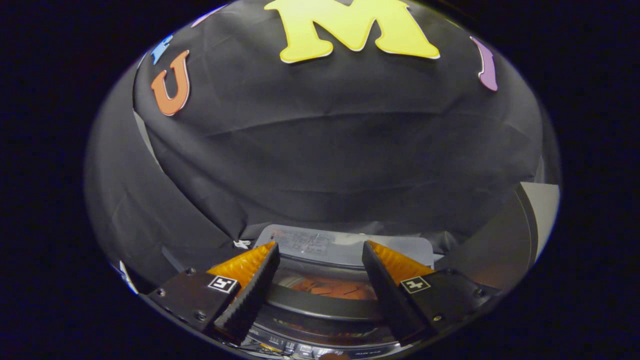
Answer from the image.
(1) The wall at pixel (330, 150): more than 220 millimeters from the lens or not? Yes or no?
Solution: yes
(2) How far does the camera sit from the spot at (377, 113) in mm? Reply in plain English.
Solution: Around 256 millimeters.
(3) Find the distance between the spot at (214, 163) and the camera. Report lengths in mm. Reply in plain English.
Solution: About 427 millimeters.
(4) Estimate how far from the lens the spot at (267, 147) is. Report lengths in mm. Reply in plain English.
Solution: It's roughly 356 millimeters from the lens.
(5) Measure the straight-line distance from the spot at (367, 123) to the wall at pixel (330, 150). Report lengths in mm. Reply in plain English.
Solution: That's roughly 106 millimeters.
